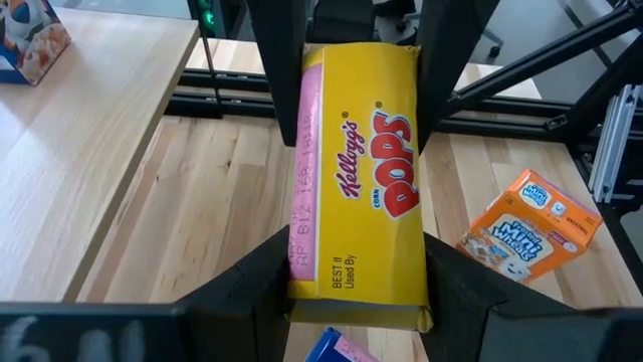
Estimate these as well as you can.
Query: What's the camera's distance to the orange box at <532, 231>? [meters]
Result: 0.292 m.
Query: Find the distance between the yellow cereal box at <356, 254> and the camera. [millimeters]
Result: 73 mm.
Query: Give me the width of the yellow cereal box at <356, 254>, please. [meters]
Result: 0.029 m.
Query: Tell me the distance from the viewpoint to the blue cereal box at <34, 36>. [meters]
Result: 0.276 m.
